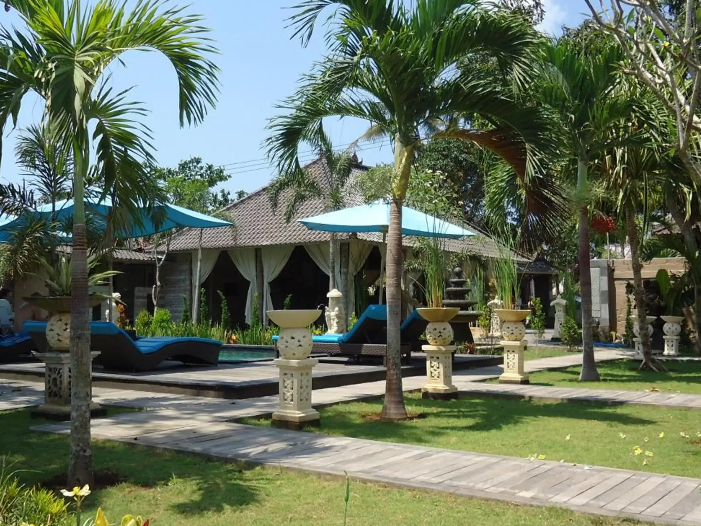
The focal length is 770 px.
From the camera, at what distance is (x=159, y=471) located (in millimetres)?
5670

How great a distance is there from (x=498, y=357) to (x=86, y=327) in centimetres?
1138

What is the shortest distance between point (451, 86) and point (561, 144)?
6.62 ft

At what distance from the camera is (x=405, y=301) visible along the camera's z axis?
54.9 feet

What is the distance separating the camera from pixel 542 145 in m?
8.74

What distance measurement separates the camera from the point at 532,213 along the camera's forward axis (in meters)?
9.92

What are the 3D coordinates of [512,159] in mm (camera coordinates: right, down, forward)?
(1957, -1256, 9386)

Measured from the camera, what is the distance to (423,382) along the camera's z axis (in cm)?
1163

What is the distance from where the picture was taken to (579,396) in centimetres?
1002

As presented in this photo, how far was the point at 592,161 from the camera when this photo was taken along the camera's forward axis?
12.1 meters

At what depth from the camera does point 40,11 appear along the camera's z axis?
17.0 feet

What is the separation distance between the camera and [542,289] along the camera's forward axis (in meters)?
37.5

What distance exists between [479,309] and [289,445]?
45.1 feet

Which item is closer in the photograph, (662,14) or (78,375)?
(78,375)

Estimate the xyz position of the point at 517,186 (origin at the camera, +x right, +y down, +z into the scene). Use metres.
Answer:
(2.38, -1.09, 11.10)

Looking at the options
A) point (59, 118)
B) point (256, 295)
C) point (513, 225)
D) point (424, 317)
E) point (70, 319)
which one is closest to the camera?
point (59, 118)

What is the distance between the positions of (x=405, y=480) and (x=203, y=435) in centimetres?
246

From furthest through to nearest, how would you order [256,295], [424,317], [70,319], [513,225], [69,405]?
[256,295], [513,225], [424,317], [69,405], [70,319]

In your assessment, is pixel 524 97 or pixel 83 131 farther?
pixel 524 97

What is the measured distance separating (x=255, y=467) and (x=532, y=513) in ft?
7.06

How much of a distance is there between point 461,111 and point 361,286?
14152 millimetres

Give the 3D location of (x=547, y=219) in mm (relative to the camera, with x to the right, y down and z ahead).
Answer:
(2520, -566, 9950)

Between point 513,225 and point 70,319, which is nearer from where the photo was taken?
point 70,319
